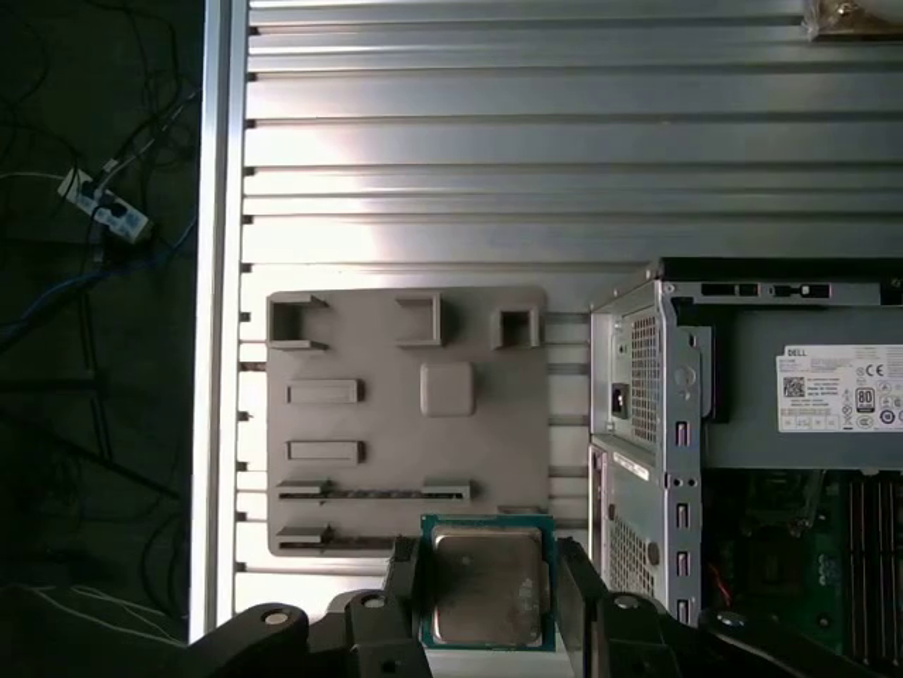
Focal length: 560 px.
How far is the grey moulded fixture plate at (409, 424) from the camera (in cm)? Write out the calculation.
Physical size ≈ 21.8 cm
Edges: (267, 423), (548, 423)
Size in the image = 548 − 267 = 281 px
Depth = focal length × physical size / size in the image = 560 × 21.8 / 281 = 43.4 cm
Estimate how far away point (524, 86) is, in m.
0.447
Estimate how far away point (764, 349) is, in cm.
27.3
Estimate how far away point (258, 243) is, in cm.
45.2
